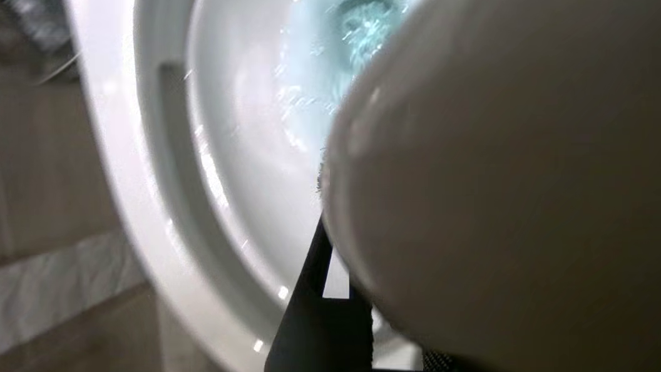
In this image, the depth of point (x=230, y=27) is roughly 15.0 inches.
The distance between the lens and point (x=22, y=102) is 23.7 inches.
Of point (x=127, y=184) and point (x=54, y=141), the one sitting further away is point (x=54, y=141).
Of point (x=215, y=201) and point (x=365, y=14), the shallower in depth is point (x=215, y=201).
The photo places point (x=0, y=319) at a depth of 19.2 inches.
